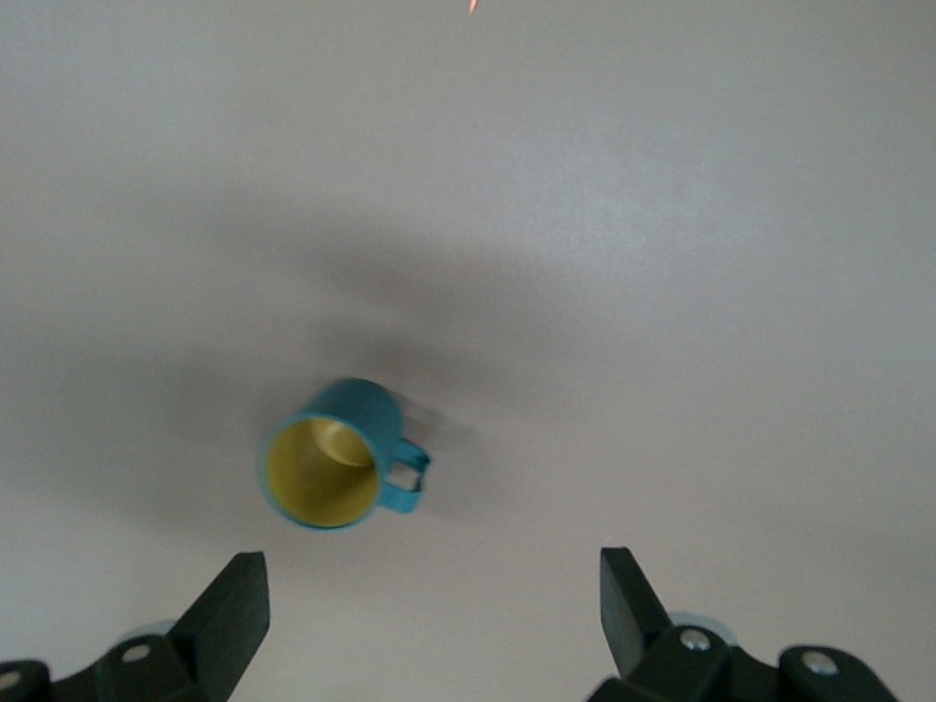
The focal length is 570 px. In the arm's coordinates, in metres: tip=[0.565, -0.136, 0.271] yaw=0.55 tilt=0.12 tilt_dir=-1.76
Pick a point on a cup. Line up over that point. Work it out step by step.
Cup: pixel (342, 455)
Spot straight below the gripper: (482, 358)
Offset right in the picture ≈ -0.114 m
Offset up in the picture ≈ -0.080 m
Picture right, in the arm's axes = (cos(yaw), sin(yaw)) = (cos(0.55), sin(0.55)) = (0.853, 0.523)
Picture up, in the arm's axes = (-sin(yaw), cos(yaw)) = (-0.523, 0.853)
Move = offset right × picture right + offset up × picture up = -0.114 × (0.853, 0.523) + (-0.080) × (-0.523, 0.853) = (-0.055, -0.128) m
Goal = tip + move = (0.565, -0.136) + (-0.055, -0.128) = (0.510, -0.264) m
Length of the move = √((-0.055)² + (-0.128)²) = 0.139 m
Lined up before moving (within 0.02 m)? 0.139 ≥ 0.02, so no
